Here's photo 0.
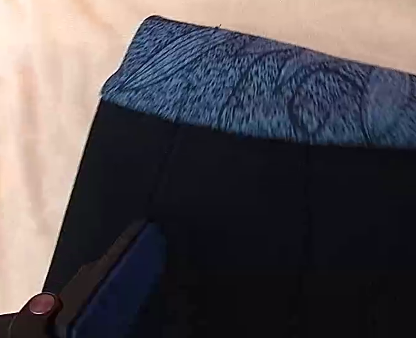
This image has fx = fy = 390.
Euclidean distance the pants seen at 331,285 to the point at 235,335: 0.035m
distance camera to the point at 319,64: 0.134m
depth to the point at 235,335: 0.119m
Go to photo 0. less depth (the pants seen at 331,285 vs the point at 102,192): The pants seen at 331,285
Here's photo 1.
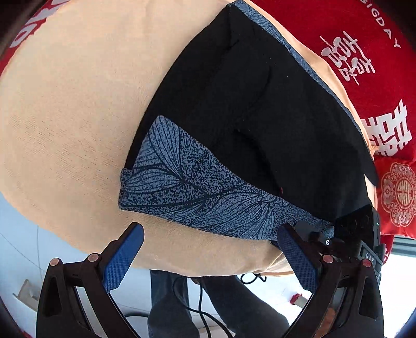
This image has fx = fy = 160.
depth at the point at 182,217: 0.101m
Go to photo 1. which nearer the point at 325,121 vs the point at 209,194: The point at 209,194
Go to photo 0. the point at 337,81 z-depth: 0.130m
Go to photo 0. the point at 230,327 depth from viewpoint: 0.120m
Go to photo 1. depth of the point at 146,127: 0.096m
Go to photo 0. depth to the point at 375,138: 0.124m
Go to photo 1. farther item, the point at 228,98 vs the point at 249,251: The point at 249,251
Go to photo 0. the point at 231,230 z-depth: 0.131m
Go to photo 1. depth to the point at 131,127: 0.101m
